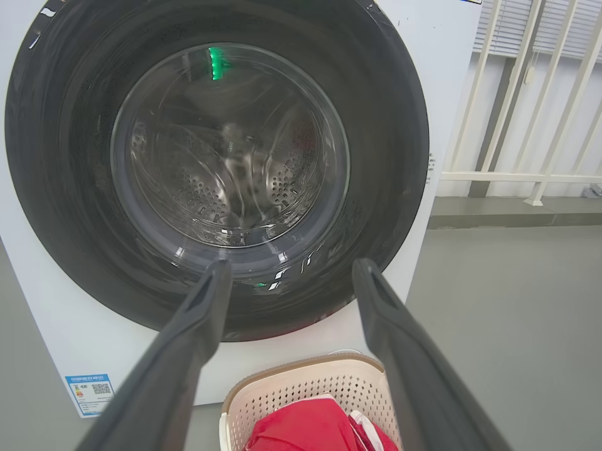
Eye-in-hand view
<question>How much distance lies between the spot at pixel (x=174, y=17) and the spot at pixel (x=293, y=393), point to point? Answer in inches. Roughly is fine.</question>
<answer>22 in</answer>
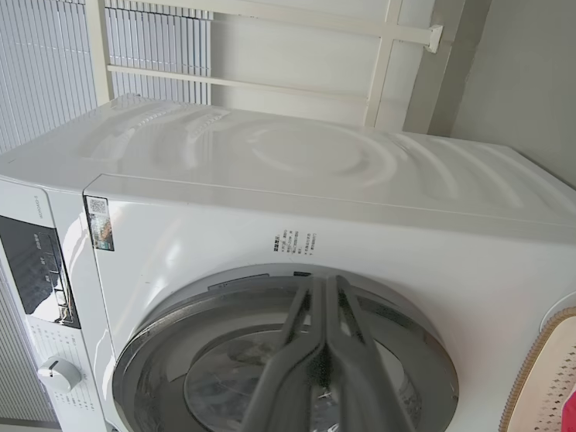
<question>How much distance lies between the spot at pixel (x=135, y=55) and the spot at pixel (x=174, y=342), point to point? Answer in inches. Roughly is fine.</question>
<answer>48 in</answer>
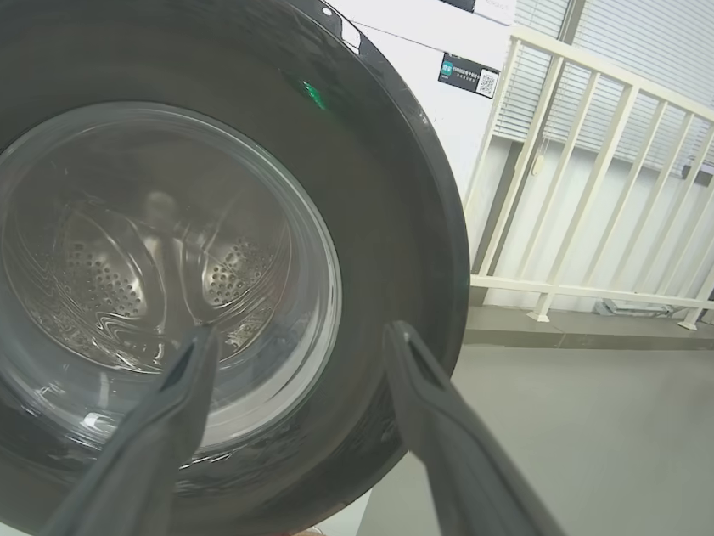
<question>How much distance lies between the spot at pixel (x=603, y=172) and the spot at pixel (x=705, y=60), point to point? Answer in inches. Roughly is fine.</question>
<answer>21 in</answer>
